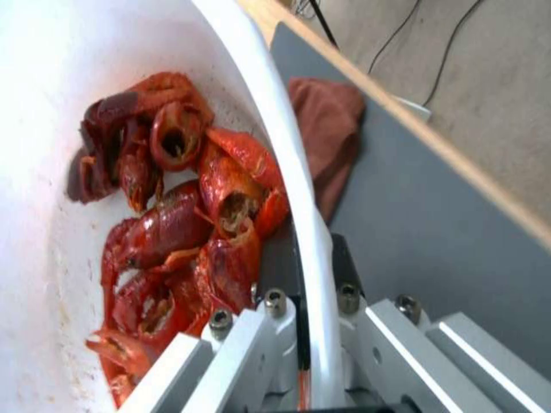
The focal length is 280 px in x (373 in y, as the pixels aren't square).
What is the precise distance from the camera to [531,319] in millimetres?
190

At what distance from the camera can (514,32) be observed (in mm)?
946

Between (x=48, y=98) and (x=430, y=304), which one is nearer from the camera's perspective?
(x=48, y=98)

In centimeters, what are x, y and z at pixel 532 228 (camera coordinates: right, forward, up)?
(18.8, 20.2, -1.1)

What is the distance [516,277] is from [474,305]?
0.03 metres

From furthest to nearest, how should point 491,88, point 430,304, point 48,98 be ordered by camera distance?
point 491,88 > point 430,304 > point 48,98

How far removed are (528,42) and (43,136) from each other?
1299 mm

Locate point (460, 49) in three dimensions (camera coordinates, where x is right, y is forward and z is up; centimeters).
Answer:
(69.7, 104.3, 44.6)

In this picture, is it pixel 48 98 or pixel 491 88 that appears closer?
pixel 48 98

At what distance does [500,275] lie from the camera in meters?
0.21

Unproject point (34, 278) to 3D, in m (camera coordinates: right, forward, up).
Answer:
(-0.162, 0.185, -0.036)

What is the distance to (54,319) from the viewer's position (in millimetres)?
188

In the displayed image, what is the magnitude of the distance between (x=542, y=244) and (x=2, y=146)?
0.36 m

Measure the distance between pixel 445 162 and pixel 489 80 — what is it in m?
0.99

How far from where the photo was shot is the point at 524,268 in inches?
7.78

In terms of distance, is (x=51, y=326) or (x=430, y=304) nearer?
(x=51, y=326)

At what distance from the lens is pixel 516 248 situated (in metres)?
0.20

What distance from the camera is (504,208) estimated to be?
217 mm

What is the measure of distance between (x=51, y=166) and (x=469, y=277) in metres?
0.31

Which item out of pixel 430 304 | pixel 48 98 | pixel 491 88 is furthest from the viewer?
pixel 491 88

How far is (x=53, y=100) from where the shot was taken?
17.1cm

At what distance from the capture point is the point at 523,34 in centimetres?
93.2

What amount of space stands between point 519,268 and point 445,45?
44.49 inches
